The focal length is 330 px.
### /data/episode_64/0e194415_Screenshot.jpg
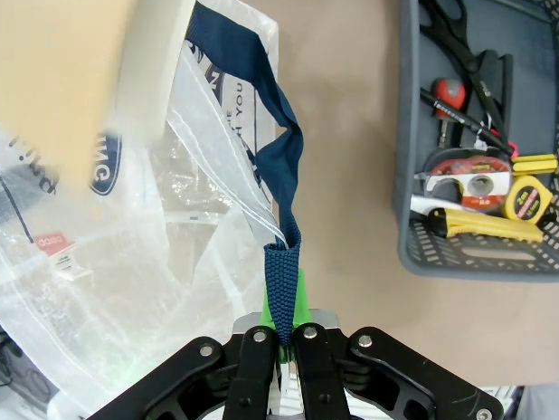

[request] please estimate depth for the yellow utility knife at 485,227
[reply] 0.299 meters
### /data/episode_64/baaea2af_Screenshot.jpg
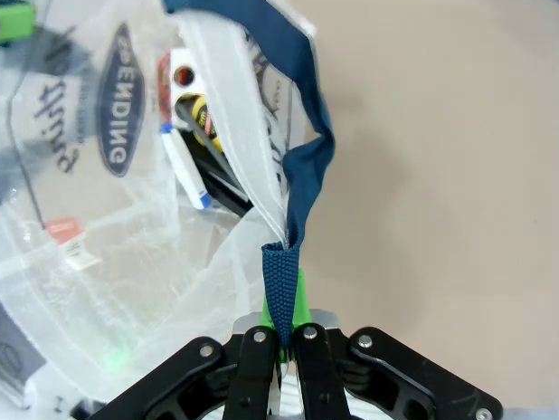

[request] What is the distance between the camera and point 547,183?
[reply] 0.321 meters
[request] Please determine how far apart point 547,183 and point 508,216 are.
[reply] 0.079 meters
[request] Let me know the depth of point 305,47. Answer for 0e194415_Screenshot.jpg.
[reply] 0.328 meters
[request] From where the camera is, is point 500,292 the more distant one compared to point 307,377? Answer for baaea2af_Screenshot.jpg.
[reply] yes
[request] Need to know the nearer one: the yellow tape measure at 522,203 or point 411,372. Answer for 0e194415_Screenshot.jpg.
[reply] point 411,372
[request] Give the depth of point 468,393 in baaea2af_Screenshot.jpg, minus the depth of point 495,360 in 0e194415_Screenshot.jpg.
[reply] -0.298 meters
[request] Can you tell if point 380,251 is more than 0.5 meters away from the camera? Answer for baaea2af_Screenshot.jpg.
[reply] no
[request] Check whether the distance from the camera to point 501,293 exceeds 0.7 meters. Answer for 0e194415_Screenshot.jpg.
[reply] no
